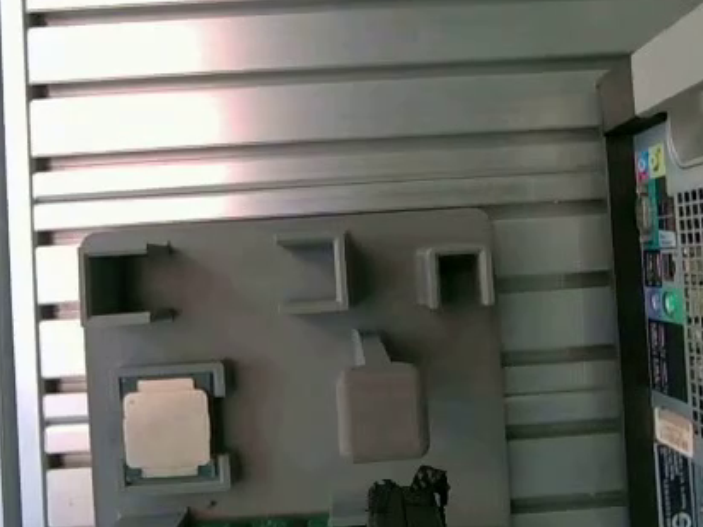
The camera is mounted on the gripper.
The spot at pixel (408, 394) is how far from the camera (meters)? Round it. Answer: ~0.22 metres
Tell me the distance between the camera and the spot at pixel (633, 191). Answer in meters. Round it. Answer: ~0.35 metres
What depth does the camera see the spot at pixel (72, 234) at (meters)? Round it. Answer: ~0.37 metres
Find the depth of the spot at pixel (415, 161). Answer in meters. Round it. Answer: ~0.37 metres
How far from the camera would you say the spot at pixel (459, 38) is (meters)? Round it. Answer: ~0.36 metres
